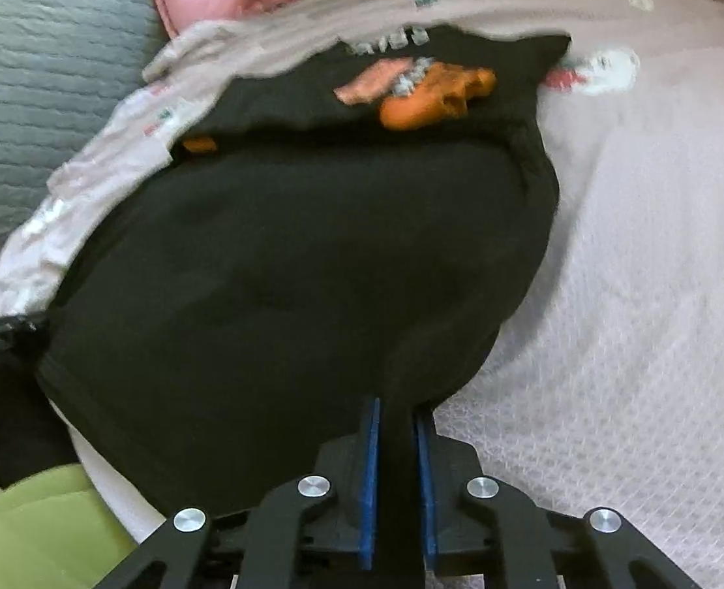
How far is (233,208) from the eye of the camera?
25.7 cm

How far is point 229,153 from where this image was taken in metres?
0.324

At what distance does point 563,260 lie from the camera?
0.499ft

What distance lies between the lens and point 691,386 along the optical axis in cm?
10.1

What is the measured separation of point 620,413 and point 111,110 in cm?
107.5

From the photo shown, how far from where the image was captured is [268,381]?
6.27 inches

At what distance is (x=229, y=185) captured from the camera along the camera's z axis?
28.0 cm

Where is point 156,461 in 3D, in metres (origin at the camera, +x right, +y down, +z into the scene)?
(-0.102, 0.080, 0.165)

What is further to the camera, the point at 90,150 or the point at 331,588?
the point at 90,150

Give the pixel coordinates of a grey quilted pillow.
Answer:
(21, 96)

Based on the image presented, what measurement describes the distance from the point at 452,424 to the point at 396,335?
3.9cm

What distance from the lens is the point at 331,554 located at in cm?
6.1

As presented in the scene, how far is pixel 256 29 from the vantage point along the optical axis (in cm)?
64.6

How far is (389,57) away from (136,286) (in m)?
0.308

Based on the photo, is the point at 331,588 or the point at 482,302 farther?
the point at 482,302

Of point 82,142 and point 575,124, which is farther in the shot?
point 82,142

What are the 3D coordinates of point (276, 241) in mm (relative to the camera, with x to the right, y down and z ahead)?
(-47, -29, 214)

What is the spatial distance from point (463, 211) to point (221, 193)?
7.25 inches
